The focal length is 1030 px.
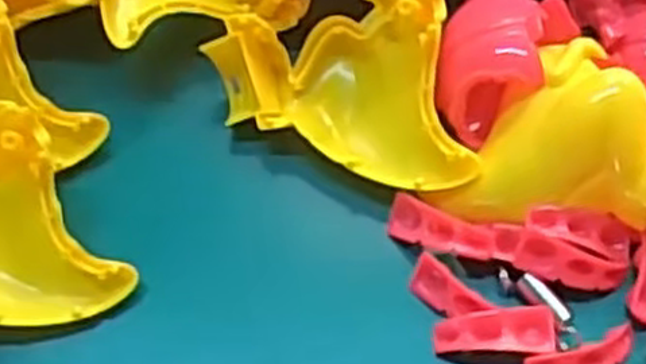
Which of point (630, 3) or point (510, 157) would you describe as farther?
point (630, 3)

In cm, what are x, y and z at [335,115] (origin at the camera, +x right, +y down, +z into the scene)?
(0.3, -1.9, 28.9)

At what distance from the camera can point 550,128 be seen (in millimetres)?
255

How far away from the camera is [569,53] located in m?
0.267

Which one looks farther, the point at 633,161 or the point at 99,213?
the point at 99,213

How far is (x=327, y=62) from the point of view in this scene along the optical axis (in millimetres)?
296

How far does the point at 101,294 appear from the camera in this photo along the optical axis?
26.8cm

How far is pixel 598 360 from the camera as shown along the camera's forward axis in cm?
24.8

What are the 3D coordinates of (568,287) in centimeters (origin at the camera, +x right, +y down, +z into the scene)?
(6.2, 2.7, 25.6)

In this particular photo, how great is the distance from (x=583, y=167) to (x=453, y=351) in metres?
0.056

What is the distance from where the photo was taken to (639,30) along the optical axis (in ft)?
0.940

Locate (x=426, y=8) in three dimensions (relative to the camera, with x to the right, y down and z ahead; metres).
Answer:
(0.027, -0.045, 0.269)

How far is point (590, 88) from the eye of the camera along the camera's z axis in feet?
0.837

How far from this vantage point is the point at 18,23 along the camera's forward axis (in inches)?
11.60

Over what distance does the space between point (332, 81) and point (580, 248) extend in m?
0.086

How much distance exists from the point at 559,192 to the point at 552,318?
0.032 m

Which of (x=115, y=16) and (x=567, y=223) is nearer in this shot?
(x=567, y=223)

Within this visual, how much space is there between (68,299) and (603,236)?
13.8 cm

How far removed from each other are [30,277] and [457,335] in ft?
0.360

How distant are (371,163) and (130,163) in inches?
2.66

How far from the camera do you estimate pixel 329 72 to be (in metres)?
0.295
